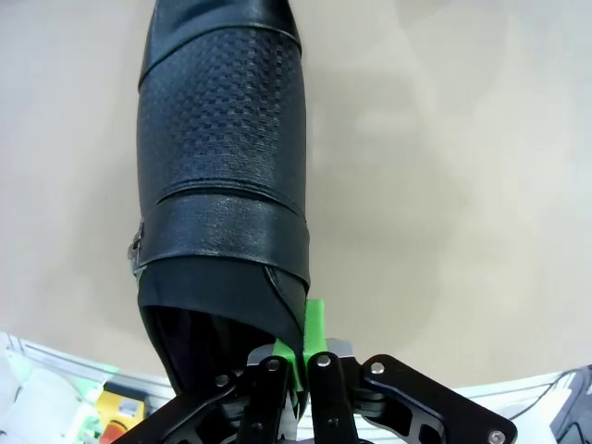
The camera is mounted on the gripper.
Query: depth check: pixel (477, 67) vs pixel (511, 408), which is farther
Tell me briefly.
Result: Looks like pixel (511, 408).
Query: depth check: pixel (203, 80) vs pixel (330, 48), which is farther
Tell me briefly.
Result: Looks like pixel (330, 48).
Query: depth check: pixel (511, 245) vs pixel (318, 80), which is farther
Tell me briefly.
Result: Looks like pixel (511, 245).
Query: So how far away from us is pixel (396, 252) in this picture? Answer in a sentence.
Result: The camera is 204 mm from pixel (396, 252).
